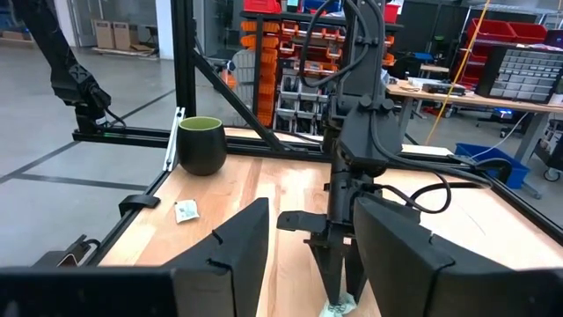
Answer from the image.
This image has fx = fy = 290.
Of point <84, 25> and point <197, 151>, which one is farther from the camera?

Point <84, 25>.

Does point <530, 186> lie farther from the camera than point <34, 196>? Reply YES or NO.

YES.

From point <84, 25>, how far is point <197, 151>?

~6.50 m.

Depth reading at point <544, 87>?

~2.18 m.

Which one's further back, point <348, 249> or point <532, 129>?

Point <532, 129>.

